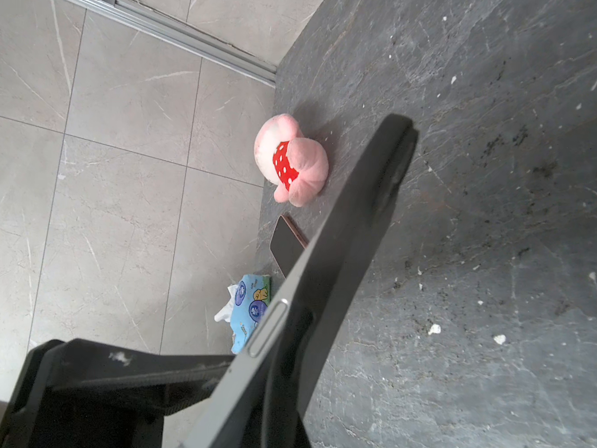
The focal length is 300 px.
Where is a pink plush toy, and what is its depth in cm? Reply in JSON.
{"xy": [292, 160], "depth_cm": 40.6}
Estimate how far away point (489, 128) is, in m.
0.238
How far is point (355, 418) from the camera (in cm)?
32.9
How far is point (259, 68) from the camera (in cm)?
75.6
